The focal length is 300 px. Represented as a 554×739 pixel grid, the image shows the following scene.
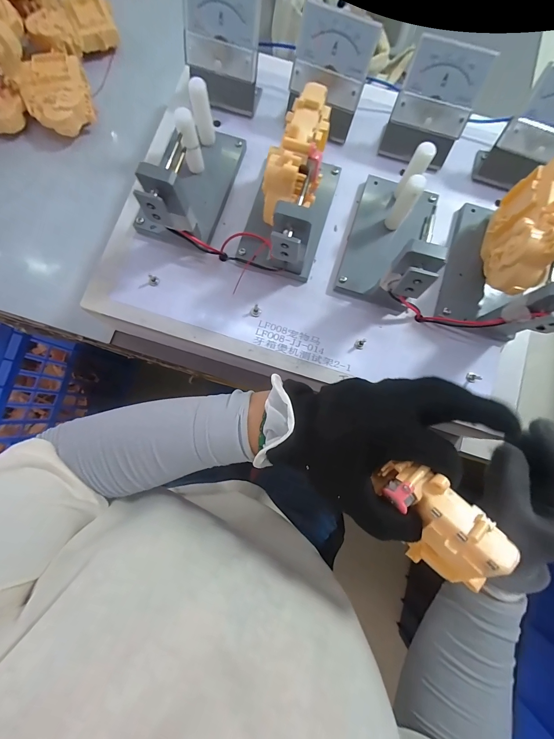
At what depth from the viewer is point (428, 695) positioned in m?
0.255

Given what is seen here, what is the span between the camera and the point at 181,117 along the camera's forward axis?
237 mm

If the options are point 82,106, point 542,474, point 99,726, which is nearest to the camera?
point 99,726

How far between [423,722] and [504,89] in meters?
0.525

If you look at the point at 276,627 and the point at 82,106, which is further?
the point at 82,106

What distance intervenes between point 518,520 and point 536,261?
18.2 centimetres

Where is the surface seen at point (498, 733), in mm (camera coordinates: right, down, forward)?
(177, 291, 242)

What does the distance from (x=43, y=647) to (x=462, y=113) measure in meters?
0.449

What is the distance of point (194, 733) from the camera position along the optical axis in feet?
0.441

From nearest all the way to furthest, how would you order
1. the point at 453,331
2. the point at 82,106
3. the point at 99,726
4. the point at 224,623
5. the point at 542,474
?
the point at 99,726
the point at 224,623
the point at 542,474
the point at 453,331
the point at 82,106

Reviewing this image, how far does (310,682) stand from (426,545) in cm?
10.7

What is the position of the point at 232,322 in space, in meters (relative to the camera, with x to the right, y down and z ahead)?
(-0.040, -0.042, 0.272)

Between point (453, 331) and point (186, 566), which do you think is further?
point (453, 331)

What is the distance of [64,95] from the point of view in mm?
347

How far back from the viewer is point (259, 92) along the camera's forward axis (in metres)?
0.314

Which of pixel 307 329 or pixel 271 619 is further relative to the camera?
pixel 307 329

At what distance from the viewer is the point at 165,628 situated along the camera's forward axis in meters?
0.162

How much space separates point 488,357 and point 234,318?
23.1 cm

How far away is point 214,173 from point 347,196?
131 mm

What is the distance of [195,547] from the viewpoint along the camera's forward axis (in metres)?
0.220

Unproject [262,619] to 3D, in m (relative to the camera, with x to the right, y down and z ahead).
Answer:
(-0.010, 0.165, 0.200)

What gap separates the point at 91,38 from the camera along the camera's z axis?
374 mm

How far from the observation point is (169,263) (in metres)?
0.279
